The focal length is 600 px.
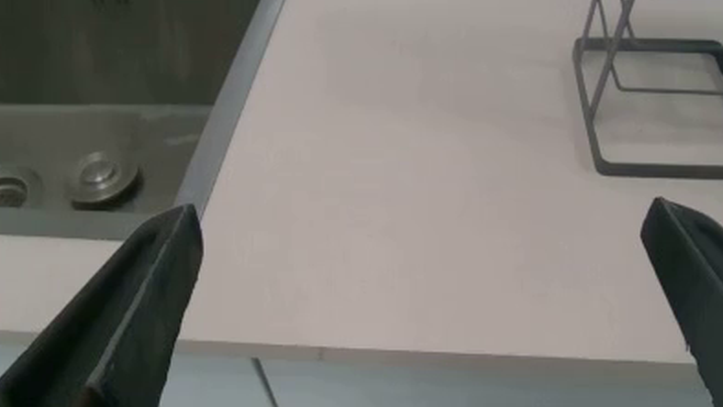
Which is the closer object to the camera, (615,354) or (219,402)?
(615,354)

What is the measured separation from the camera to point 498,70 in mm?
496

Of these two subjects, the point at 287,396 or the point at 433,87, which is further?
the point at 433,87

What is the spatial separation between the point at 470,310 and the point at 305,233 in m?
0.113

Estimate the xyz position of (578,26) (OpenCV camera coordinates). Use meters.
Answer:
(0.194, -0.157, 0.540)

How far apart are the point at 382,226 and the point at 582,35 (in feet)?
0.938

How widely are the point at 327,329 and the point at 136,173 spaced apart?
43.7cm

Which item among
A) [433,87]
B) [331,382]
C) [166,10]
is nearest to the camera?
[331,382]

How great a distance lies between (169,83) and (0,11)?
196mm

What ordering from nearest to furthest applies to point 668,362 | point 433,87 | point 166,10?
1. point 668,362
2. point 433,87
3. point 166,10

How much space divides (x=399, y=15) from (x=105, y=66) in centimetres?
37.9

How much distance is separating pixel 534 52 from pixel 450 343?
299 mm

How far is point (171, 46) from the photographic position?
0.710 metres

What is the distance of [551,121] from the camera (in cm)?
44.5

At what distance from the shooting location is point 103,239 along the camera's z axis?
378mm

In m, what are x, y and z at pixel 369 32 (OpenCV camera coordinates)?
(0.008, -0.151, 0.544)

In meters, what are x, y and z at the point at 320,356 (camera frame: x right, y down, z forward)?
(-0.023, 0.084, 0.323)

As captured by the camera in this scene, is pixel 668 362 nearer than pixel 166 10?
Yes

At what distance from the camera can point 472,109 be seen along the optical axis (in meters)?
0.459

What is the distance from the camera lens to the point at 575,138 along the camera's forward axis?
1.413 ft

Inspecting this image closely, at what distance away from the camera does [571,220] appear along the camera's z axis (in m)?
0.374

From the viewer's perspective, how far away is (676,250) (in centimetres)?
11.4

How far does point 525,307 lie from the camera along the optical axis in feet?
1.084
